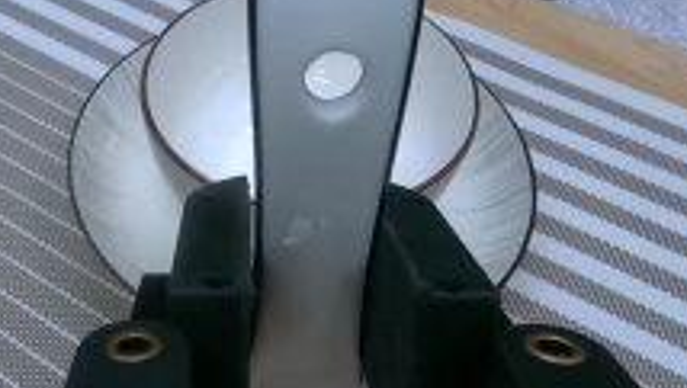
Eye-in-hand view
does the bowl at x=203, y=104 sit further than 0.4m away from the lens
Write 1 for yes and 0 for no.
0
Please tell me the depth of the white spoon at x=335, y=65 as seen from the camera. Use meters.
0.084m
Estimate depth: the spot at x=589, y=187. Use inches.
12.9in
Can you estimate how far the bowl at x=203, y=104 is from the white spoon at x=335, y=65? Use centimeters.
17.7cm
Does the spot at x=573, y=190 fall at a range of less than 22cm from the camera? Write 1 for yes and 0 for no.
0
